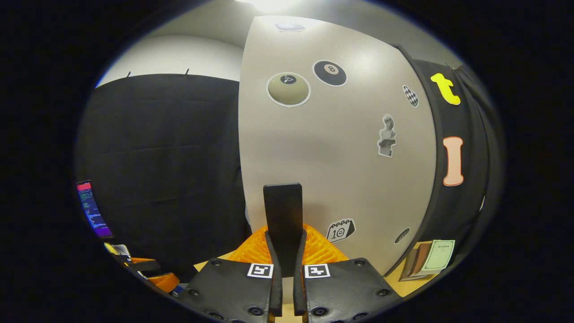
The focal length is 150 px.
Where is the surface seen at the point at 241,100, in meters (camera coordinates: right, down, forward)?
(-0.048, -0.078, 0.133)

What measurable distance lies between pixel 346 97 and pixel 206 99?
680 millimetres

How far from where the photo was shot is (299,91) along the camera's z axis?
5.47 inches

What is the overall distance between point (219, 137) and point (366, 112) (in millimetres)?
632

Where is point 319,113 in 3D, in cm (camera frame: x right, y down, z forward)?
(3.5, -6.2, 14.1)

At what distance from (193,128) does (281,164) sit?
60.6 centimetres

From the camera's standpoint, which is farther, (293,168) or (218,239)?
(218,239)

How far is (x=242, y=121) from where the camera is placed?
135 mm

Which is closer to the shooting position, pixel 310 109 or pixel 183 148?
pixel 310 109

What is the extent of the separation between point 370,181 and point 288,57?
20.4 centimetres

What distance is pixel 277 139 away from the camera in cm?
14.0

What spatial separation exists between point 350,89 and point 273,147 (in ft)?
0.42

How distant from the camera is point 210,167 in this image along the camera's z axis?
591 mm

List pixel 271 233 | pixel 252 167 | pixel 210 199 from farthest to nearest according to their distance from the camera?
1. pixel 210 199
2. pixel 252 167
3. pixel 271 233

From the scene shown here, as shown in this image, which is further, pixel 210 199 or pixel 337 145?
pixel 210 199

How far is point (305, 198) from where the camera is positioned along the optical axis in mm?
144

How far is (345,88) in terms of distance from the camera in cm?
14.2

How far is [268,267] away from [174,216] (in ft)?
2.26

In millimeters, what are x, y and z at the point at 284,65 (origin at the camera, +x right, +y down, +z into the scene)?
(-3, -140, 137)

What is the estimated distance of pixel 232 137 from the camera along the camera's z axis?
653 mm

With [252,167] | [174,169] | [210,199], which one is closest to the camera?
[252,167]

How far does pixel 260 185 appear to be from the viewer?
0.14 meters

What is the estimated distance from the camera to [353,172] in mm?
144
